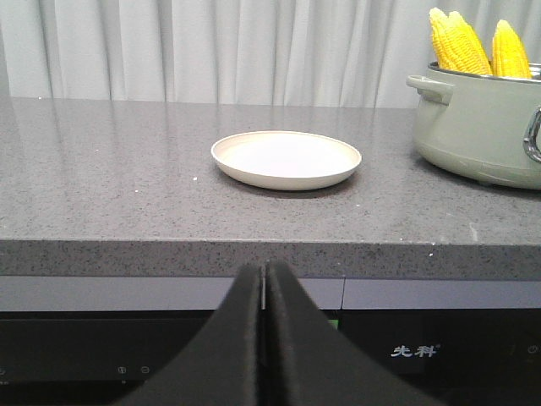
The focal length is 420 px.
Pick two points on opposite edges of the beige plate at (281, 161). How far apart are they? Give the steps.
Actual size ≈ 18.5 cm
Opposite edges: (214, 161), (361, 161)
Size in pixels = 361 - 214 = 147 px
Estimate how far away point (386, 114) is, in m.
0.93
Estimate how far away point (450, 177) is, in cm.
56.2
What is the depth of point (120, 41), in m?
0.94
